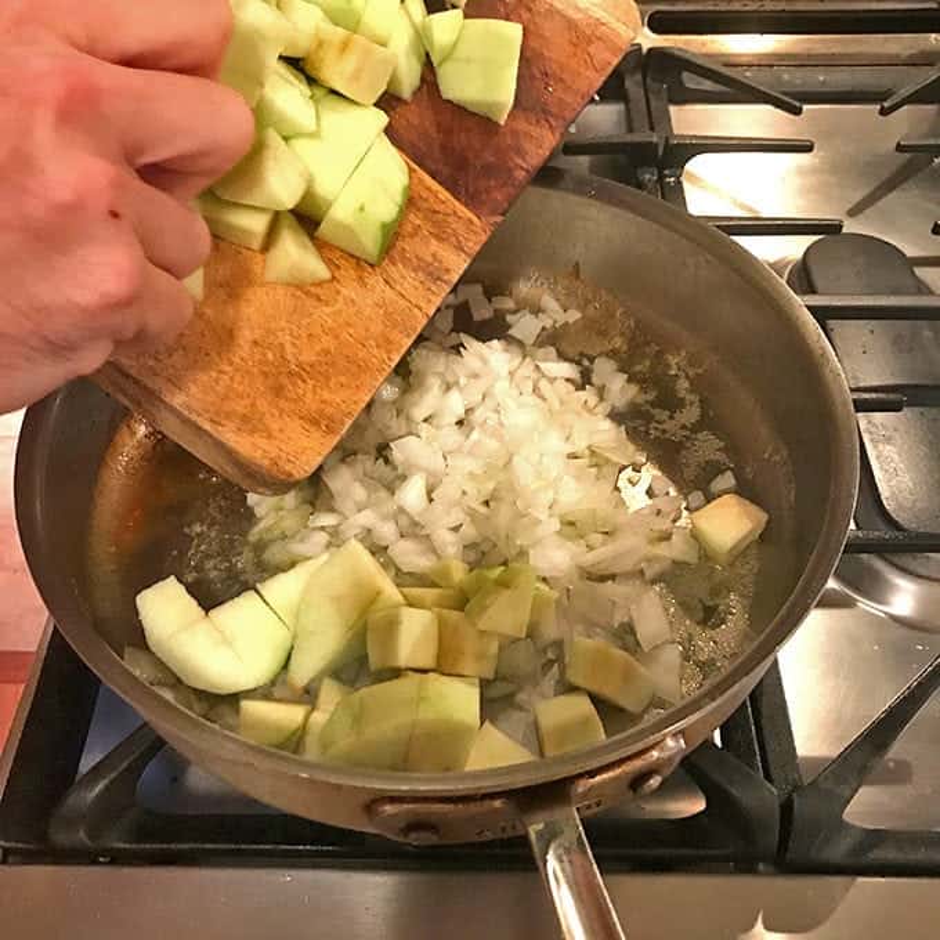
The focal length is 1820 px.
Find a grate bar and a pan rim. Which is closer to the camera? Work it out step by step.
Grate bar: at (773, 226), depth ≈ 80.5 cm
Pan rim: at (567, 762), depth ≈ 58.0 cm
Comparison: 58.0 < 80.5
Answer: pan rim
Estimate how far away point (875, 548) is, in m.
0.703
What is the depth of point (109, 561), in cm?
74.5
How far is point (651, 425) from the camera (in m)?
0.810
